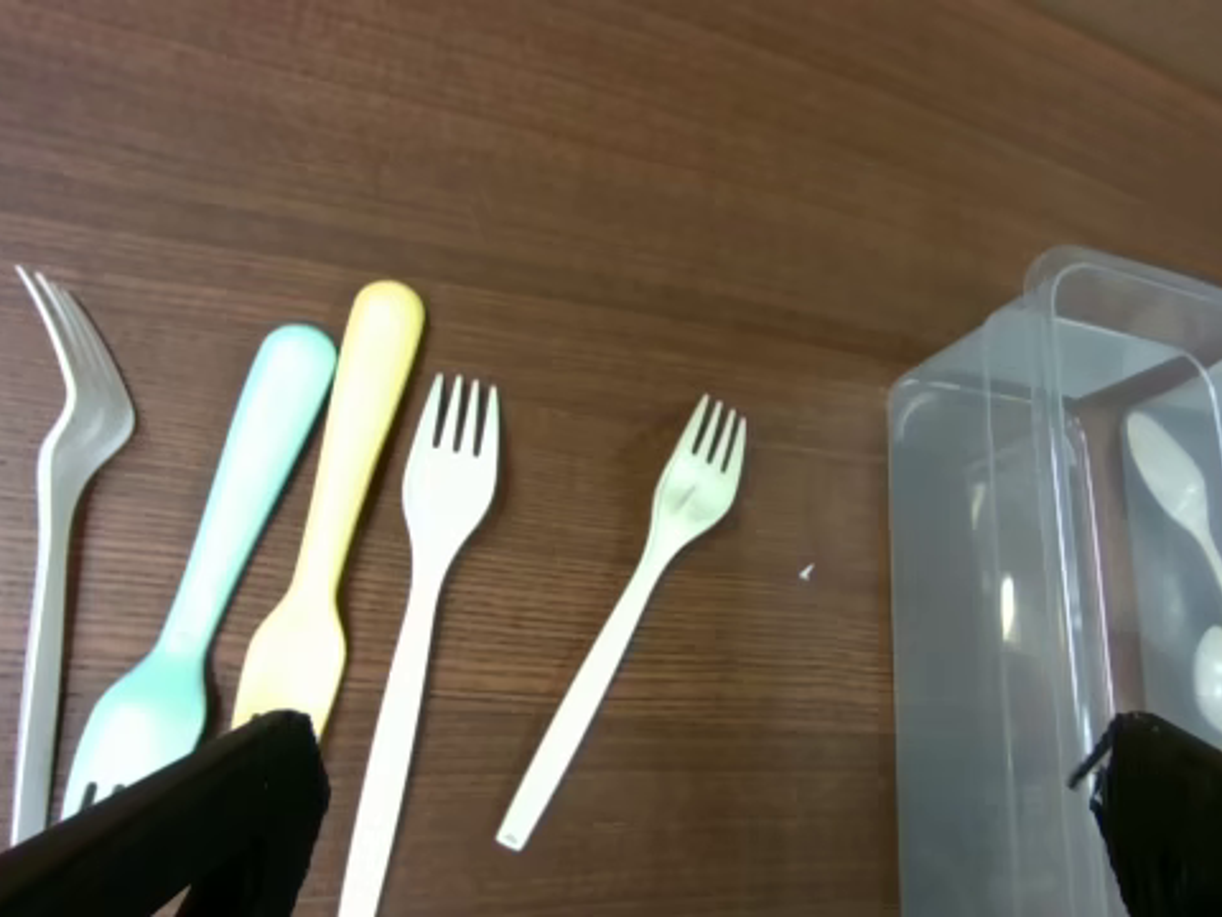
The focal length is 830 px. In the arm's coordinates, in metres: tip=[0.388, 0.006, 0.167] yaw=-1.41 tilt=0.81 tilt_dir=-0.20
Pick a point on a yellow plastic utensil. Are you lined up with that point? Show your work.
Yellow plastic utensil: at (299, 648)
Where the gripper would land, going straight down: (512, 722)
Error right in the image ≈ -0.063 m
Error up in the image ≈ 0.019 m
Image right, in the arm's axes = (cos(yaw), sin(yaw)) = (cos(-1.41), sin(-1.41)) = (0.160, -0.987)
Image up, in the arm's axes = (-sin(yaw), cos(yaw)) = (0.987, 0.160)
Move = error right × image right + error up × image up = -0.063 × (0.160, -0.987) + 0.019 × (0.987, 0.160) = (0.009, 0.065) m
New position = tip + move = (0.388, 0.006) + (0.009, 0.065) = (0.397, 0.071) m
Distance to move = √(0.009² + 0.065²) = 0.066 m
Lined up (within 0.02 m)? 0.066 ≥ 0.02, so no
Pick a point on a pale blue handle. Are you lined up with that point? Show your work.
Pale blue handle: at (288, 383)
Where the gripper would land, going straight down: (512, 722)
Error right in the image ≈ -0.076 m
Error up in the image ≈ 0.097 m
Image right, in the arm's axes = (cos(yaw), sin(yaw)) = (cos(-1.41), sin(-1.41)) = (0.160, -0.987)
Image up, in the arm's axes = (-sin(yaw), cos(yaw)) = (0.987, 0.160)
Move = error right × image right + error up × image up = -0.076 × (0.160, -0.987) + 0.097 × (0.987, 0.160) = (0.084, 0.091) m
New position = tip + move = (0.388, 0.006) + (0.084, 0.091) = (0.472, 0.097) m
Distance to move = √(0.084² + 0.091²) = 0.124 m
Lined up (within 0.02 m)? 0.124 ≥ 0.02, so no
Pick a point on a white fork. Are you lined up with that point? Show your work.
White fork: at (696, 492)
Where the gripper would land, going straight down: (512, 722)
Error right in the image ≈ 0.055 m
Error up in the image ≈ 0.076 m
Image right, in the arm's axes = (cos(yaw), sin(yaw)) = (cos(-1.41), sin(-1.41)) = (0.160, -0.987)
Image up, in the arm's axes = (-sin(yaw), cos(yaw)) = (0.987, 0.160)
Move = error right × image right + error up × image up = 0.055 × (0.160, -0.987) + 0.076 × (0.987, 0.160) = (0.084, -0.042) m
New position = tip + move = (0.388, 0.006) + (0.084, -0.042) = (0.472, -0.036) m
Distance to move = √(0.084² + (-0.042)²) = 0.094 m
Lined up (within 0.02 m)? 0.094 ≥ 0.02, so no
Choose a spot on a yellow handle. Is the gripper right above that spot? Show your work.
Yellow handle: at (385, 322)
Where the gripper would land, going straight down: (512, 722)
Error right in the image ≈ -0.051 m
Error up in the image ≈ 0.122 m
Image right, in the arm's axes = (cos(yaw), sin(yaw)) = (cos(-1.41), sin(-1.41)) = (0.160, -0.987)
Image up, in the arm's axes = (-sin(yaw), cos(yaw)) = (0.987, 0.160)
Move = error right × image right + error up × image up = -0.051 × (0.160, -0.987) + 0.122 × (0.987, 0.160) = (0.112, 0.070) m
New position = tip + move = (0.388, 0.006) + (0.112, 0.070) = (0.500, 0.076) m
Distance to move = √(0.112² + 0.070²) = 0.132 m
Lined up (within 0.02 m)? 0.132 ≥ 0.02, so no
